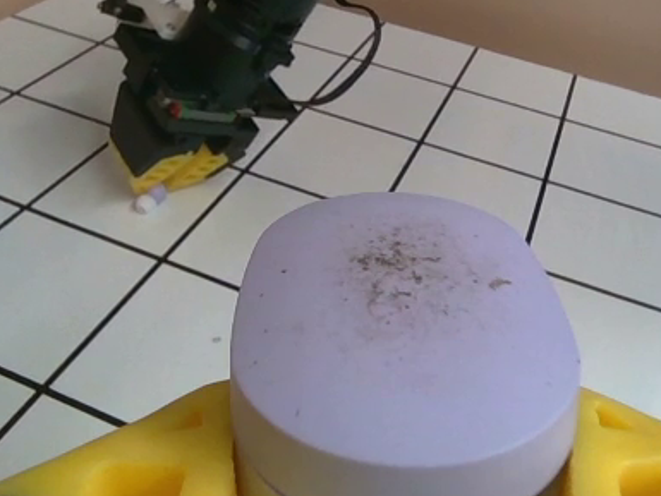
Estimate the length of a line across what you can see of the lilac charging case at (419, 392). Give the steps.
True span ≈ 3.4 cm
Endpoints: (232, 392), (577, 392)
Span in pixels = 577 − 232 = 345 px
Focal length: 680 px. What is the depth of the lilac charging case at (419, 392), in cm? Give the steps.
Depth = focal length × true span ÷ span in pixels = 680 × 3.4 ÷ 345 = 6.7 cm
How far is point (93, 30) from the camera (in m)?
0.614
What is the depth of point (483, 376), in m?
0.067
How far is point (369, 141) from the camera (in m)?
0.528
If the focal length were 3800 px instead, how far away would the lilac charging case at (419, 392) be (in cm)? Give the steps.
Depth = focal length × true span ÷ span in pixels = 3800 × 3.4 ÷ 345 = 37.4 cm
